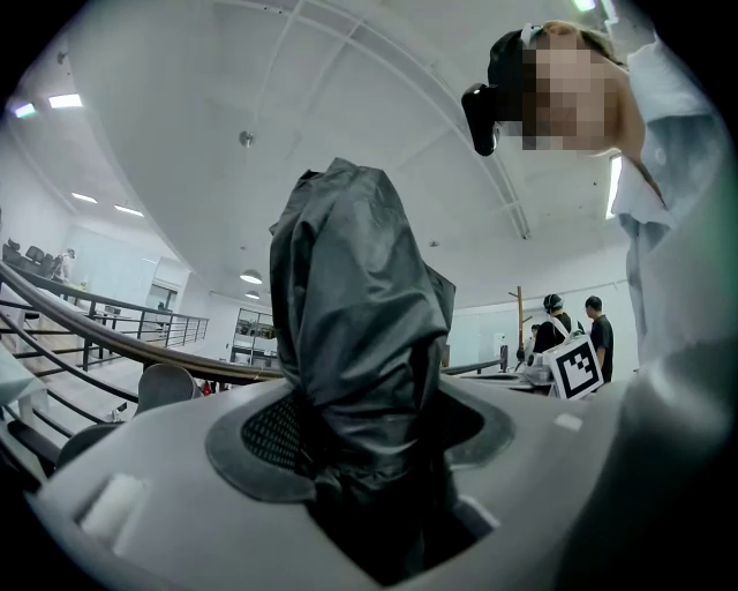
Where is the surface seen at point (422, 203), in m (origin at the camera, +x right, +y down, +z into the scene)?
(1.097, -1.709, 3.042)

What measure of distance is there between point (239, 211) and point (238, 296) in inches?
148.81

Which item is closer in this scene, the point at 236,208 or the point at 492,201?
the point at 492,201

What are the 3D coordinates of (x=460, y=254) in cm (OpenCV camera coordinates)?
(257.0, -102.7, 429.8)

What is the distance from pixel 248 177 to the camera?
8.176 ft

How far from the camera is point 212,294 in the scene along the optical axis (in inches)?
208.05

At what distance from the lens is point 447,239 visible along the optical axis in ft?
13.027

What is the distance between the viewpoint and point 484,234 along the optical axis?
3493 millimetres

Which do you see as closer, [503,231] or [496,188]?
[496,188]

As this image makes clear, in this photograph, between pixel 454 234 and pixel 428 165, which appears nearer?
pixel 428 165

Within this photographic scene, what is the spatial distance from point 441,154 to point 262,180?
307.8 cm

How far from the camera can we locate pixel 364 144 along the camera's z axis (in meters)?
2.073

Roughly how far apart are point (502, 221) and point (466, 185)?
129.4 centimetres

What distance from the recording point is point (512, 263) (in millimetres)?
3354

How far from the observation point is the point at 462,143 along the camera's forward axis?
175.7cm

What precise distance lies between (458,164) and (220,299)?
7.924m

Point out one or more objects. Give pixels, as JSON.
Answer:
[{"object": "crumpled black fabric", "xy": [358, 300]}]

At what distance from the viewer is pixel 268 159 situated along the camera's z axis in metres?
2.250
